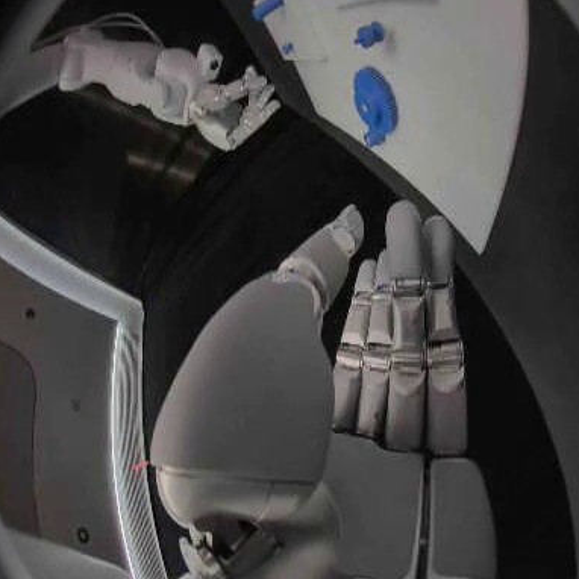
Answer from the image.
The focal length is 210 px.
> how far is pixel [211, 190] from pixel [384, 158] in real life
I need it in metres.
Around 1.777 metres
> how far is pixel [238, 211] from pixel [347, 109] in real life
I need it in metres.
Around 1.350 metres
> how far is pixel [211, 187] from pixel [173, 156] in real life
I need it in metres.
Around 0.409 metres
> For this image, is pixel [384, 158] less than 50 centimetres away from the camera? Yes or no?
Yes
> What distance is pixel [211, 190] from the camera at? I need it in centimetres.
Around 171.4 centimetres
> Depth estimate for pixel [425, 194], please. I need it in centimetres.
Around 19.3 centimetres
